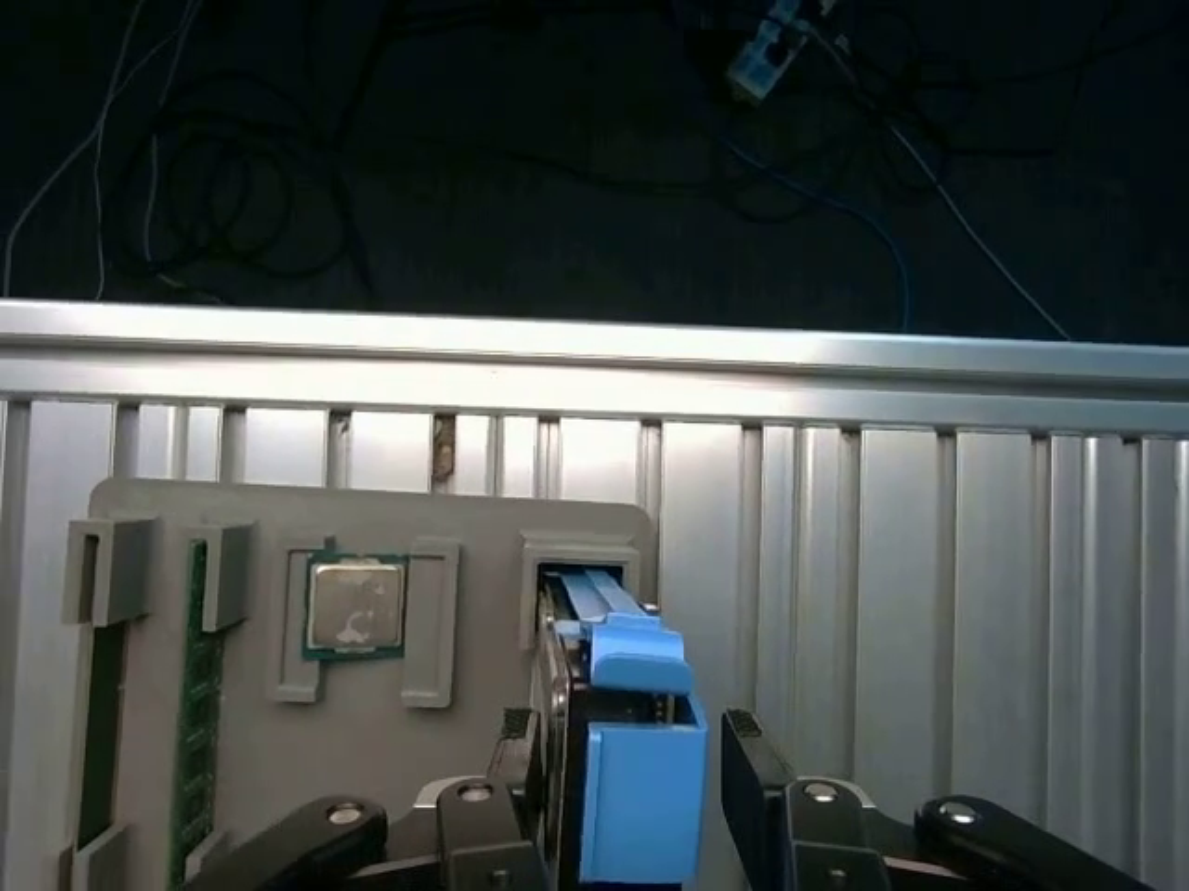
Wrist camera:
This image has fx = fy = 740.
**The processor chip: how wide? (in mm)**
34 millimetres

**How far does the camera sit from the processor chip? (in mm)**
260 millimetres

